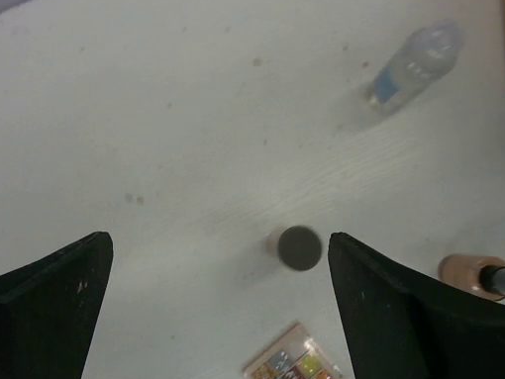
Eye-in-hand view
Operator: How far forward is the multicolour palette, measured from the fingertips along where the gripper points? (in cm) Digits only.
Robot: 1.7
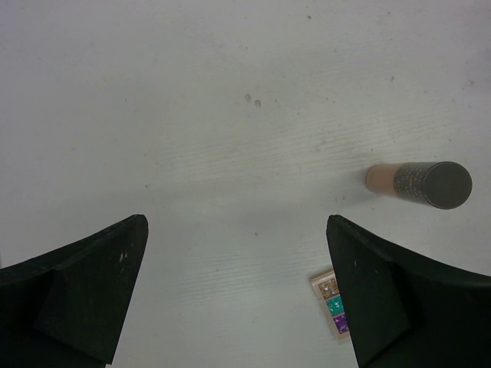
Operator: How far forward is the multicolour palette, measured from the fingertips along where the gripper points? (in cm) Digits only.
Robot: 3.5
